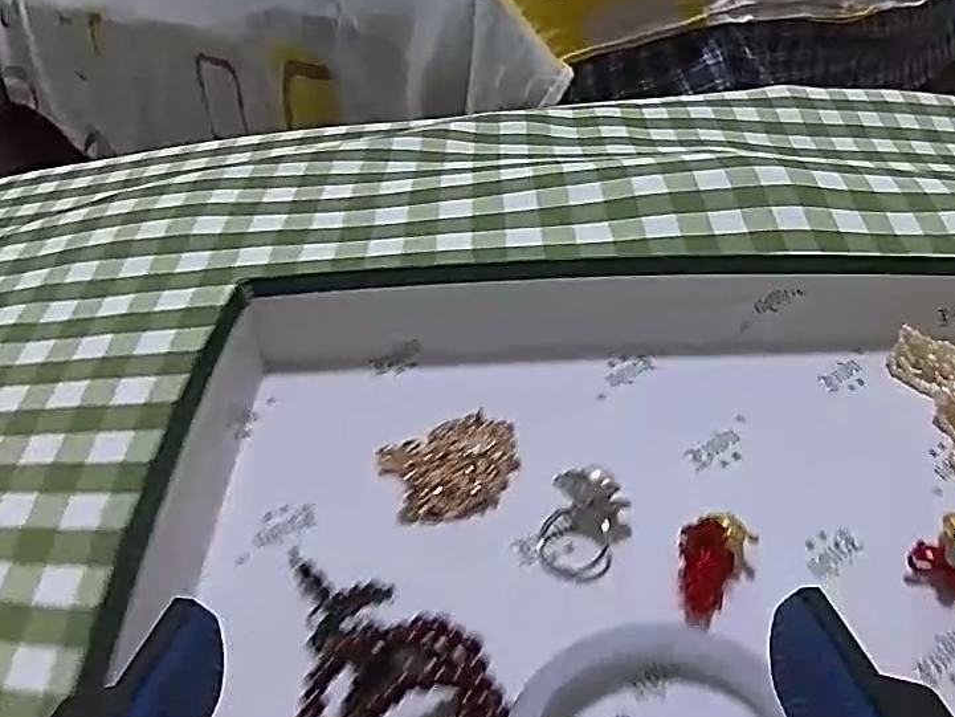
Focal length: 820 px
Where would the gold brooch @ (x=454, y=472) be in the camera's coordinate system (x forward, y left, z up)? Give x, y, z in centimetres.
(22.9, 1.2, -2.2)
